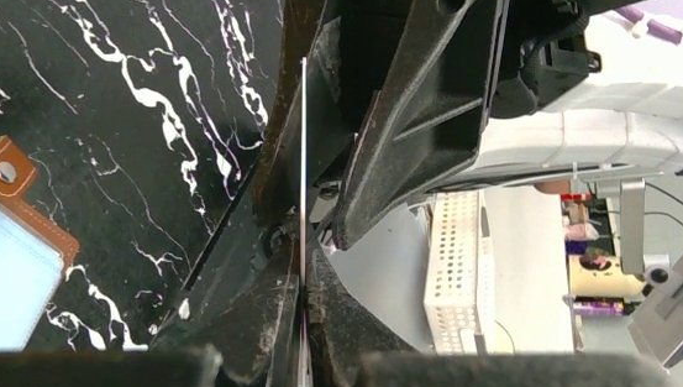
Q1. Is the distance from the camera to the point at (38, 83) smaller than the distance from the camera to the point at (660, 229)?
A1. yes

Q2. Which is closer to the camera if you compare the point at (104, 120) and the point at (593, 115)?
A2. The point at (104, 120) is in front.

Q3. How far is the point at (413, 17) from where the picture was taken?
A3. Somewhere near 15.9 cm.

